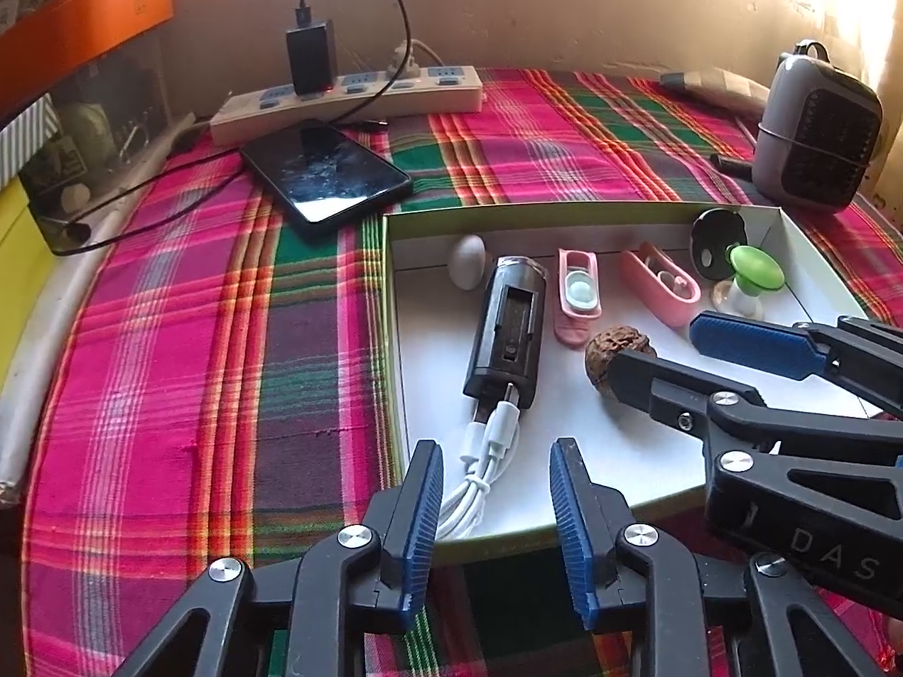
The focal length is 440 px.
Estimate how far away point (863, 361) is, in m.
0.11
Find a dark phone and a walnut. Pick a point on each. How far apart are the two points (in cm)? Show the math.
Dark phone: pixel (323, 177), depth ≈ 25.8 cm
Walnut: pixel (599, 343), depth ≈ 16.8 cm
Gap in the image plane ≈ 18.8 cm
Depth gap = 25.8 − 16.8 = 9.0 cm
Distance = √(gap in the image plane² + depth gap²) = √(18.8² + 9.0²) = 20.8 cm
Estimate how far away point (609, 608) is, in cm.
6.4
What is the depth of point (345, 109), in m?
0.33
